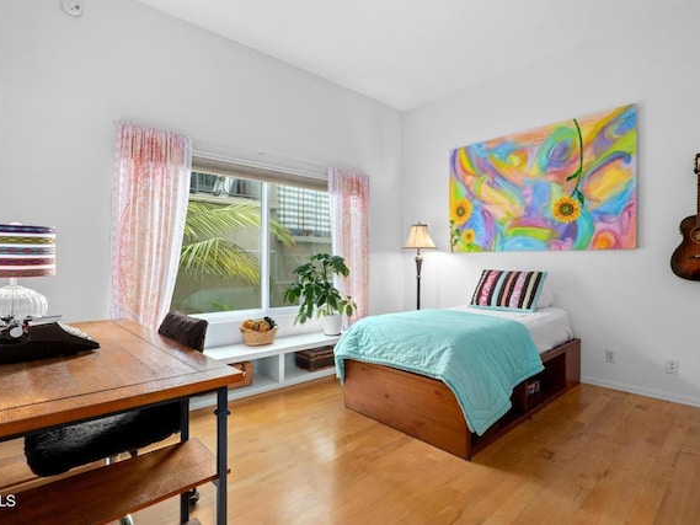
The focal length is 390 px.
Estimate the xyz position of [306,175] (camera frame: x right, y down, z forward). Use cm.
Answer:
(-41, -84, 373)

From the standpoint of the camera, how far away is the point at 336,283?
3987mm

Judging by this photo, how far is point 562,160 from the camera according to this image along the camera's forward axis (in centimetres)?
331

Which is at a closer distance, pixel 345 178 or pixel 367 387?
pixel 367 387

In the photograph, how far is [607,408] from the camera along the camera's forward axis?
2.70m

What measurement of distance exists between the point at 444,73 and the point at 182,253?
294 cm

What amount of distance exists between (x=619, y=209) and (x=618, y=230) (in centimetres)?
17

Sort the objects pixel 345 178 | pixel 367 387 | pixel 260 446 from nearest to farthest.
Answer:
pixel 260 446
pixel 367 387
pixel 345 178

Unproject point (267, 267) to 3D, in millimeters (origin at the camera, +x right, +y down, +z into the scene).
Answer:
(-770, 47, 3642)

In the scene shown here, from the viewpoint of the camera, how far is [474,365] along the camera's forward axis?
214cm

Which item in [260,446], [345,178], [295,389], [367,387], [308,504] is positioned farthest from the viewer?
[345,178]

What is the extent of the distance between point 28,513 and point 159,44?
2949 mm

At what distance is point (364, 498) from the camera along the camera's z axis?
1735 millimetres

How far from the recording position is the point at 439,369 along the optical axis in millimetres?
2091

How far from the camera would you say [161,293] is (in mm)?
2800

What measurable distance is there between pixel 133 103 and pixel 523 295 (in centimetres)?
331

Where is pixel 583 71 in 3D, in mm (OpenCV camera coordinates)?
(1979, -1612, 3235)

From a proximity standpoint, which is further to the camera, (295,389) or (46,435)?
(295,389)

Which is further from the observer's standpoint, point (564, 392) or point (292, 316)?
point (292, 316)

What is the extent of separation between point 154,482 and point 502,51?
3.82 m

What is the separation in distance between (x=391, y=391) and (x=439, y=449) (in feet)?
1.43

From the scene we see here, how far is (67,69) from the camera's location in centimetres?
250

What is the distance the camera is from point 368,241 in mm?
4274
